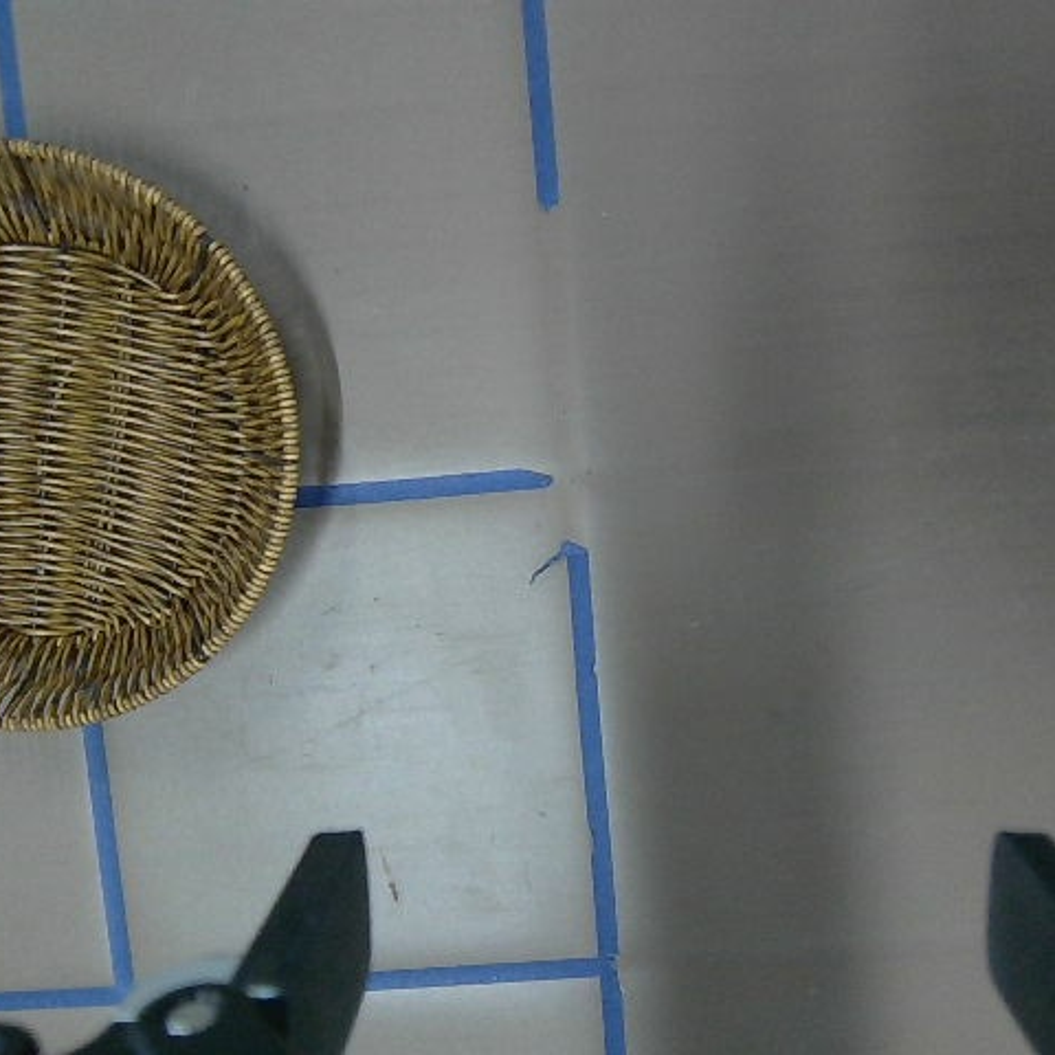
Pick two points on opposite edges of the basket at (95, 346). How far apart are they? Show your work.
Physical span ≈ 24.2 cm
Edge pixels: (81, 154), (81, 724)
Span in the image = 724 - 154 = 570 px
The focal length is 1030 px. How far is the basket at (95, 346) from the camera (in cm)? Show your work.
Distance from the camera = focal length × physical span / span in the image = 1030 × 24.2 / 570 = 43.7 cm
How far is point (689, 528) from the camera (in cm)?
47.0
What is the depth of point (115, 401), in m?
0.462
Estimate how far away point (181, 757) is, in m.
0.487
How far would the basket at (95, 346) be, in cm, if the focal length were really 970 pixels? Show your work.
Distance from the camera = focal length × physical span / span in the image = 970 × 24.2 / 570 = 41.2 cm
